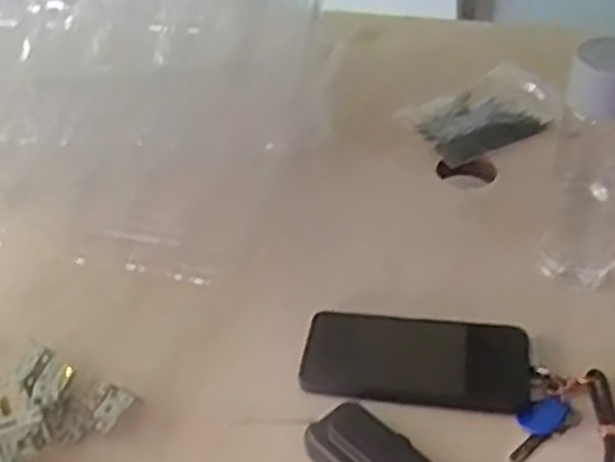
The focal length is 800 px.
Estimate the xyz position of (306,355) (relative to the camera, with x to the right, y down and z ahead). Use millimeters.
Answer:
(-1, 97, 616)

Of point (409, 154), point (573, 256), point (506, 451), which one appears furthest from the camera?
point (409, 154)

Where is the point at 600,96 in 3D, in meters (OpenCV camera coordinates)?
(0.200, -0.092, 0.546)

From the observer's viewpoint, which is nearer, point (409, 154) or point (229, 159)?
point (229, 159)

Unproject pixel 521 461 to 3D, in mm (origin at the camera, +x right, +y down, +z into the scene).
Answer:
(145, 156, 537)

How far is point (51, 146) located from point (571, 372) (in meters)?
0.43

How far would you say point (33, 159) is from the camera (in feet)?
2.04

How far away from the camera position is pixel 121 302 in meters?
0.62

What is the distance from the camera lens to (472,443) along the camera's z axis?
55.0 centimetres

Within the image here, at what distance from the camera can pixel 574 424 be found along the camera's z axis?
557 millimetres

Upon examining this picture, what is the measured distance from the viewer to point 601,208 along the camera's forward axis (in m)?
0.65

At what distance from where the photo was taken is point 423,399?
0.59 metres

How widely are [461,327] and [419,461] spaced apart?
12.9 centimetres

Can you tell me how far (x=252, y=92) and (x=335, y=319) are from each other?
19.0 cm

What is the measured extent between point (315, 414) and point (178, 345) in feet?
0.38

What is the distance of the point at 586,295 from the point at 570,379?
0.313 ft

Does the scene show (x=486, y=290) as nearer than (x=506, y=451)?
No

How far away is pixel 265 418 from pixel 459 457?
0.14 m

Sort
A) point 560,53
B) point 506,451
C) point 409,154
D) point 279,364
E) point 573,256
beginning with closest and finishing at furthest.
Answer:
1. point 506,451
2. point 279,364
3. point 573,256
4. point 409,154
5. point 560,53

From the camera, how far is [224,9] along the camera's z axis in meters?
0.62

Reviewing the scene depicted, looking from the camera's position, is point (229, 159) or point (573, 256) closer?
point (229, 159)

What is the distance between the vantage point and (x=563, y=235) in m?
0.66

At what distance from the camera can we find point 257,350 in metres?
0.60
